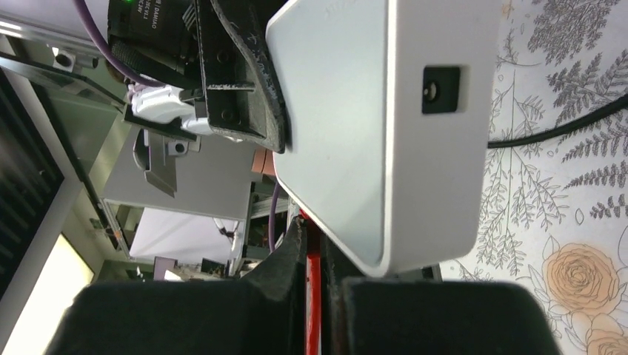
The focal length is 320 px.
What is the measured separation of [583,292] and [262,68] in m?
0.21

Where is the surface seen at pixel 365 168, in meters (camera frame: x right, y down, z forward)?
(0.010, -0.003, 0.068)

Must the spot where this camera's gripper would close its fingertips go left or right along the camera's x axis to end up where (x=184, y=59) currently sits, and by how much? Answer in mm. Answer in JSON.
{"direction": "left", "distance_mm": 97}

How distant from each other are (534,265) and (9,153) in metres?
3.83

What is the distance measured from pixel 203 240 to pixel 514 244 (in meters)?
3.30

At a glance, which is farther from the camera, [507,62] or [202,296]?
[507,62]

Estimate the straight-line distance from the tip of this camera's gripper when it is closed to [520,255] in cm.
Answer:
16.2

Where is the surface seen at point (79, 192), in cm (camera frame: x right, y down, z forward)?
(-289.6, 14.0, 386.7)

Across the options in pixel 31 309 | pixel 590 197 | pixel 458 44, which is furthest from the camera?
pixel 31 309

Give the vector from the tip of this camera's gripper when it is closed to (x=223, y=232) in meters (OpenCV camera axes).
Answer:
(-0.932, 0.494, 3.036)

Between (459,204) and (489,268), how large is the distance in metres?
0.22

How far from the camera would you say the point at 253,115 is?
151 mm

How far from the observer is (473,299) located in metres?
0.03

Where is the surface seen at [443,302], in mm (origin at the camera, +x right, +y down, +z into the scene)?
(13, 12, 33)

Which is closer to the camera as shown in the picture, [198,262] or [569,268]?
[569,268]

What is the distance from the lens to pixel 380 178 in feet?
0.21

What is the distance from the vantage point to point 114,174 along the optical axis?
211.7 centimetres

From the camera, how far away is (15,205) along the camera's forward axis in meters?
3.02

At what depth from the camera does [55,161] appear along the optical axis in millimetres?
3499

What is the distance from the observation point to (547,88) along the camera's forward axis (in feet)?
0.73

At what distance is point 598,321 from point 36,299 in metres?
4.95

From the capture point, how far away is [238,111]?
17.3 centimetres

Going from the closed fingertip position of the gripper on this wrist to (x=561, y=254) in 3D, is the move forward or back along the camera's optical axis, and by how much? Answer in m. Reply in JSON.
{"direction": "forward", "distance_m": 0.045}

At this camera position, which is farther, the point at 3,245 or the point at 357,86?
the point at 3,245

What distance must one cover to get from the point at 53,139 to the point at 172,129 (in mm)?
3642

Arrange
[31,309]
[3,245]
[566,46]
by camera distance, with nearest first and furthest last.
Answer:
1. [566,46]
2. [3,245]
3. [31,309]

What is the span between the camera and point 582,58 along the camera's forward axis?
0.672 feet
